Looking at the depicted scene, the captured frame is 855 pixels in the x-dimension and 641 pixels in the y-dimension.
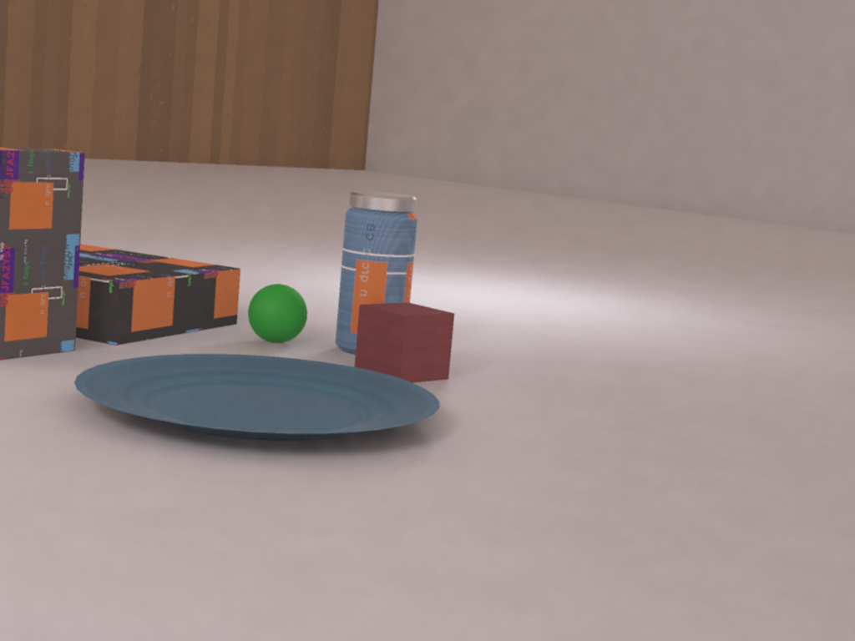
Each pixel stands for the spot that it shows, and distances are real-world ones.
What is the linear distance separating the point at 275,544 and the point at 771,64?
3.648 metres

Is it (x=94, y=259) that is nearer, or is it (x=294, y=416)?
(x=294, y=416)

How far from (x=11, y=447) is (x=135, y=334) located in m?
0.392

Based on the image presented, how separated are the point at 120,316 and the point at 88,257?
164 mm

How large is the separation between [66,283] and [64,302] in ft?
0.054

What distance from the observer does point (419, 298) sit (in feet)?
5.555

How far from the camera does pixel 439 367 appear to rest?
1.174 meters

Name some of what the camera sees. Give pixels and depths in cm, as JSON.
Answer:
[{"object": "jar", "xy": [375, 257], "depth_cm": 123.9}, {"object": "cube", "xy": [405, 340], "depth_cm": 113.9}]

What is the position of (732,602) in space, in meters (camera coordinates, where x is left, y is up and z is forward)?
(-0.153, -0.141, 0.674)

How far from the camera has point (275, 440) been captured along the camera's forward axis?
0.912 m

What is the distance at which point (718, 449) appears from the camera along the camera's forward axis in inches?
39.65

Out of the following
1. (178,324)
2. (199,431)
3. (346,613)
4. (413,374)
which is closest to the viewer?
(346,613)

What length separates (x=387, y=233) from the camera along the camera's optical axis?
1.237 m

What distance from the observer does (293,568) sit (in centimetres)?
66.5

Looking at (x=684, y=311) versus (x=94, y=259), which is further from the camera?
(x=684, y=311)

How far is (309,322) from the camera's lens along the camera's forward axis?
142.6 cm

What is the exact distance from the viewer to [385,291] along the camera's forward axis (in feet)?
4.086

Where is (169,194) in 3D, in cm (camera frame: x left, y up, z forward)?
(58.6, 28.5, 304.6)
